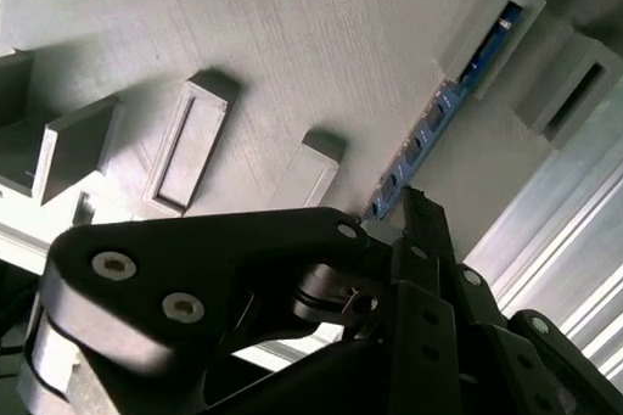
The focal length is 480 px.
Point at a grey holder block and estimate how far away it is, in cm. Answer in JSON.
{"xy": [208, 93], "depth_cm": 17.6}
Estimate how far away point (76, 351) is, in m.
0.072
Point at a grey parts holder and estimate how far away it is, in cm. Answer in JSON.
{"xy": [41, 156], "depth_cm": 16.2}
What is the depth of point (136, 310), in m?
0.071
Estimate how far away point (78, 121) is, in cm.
16.8
